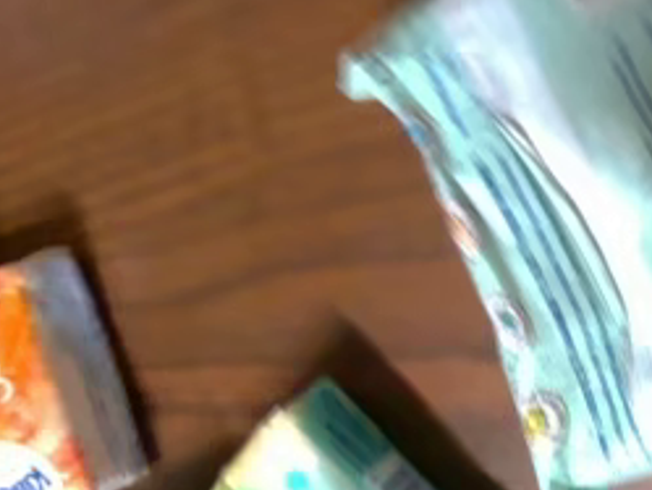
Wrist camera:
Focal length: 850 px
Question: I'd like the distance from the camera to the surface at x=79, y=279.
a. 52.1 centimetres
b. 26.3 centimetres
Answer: b

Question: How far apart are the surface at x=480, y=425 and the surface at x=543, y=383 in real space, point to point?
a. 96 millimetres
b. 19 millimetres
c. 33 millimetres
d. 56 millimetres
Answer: d

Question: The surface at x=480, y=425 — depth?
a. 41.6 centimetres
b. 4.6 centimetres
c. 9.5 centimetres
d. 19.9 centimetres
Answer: d

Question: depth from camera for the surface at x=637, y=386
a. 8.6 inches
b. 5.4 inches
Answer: b

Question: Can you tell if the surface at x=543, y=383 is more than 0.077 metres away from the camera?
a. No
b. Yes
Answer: b

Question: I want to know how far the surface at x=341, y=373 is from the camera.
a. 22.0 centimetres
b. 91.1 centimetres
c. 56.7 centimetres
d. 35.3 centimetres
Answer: a

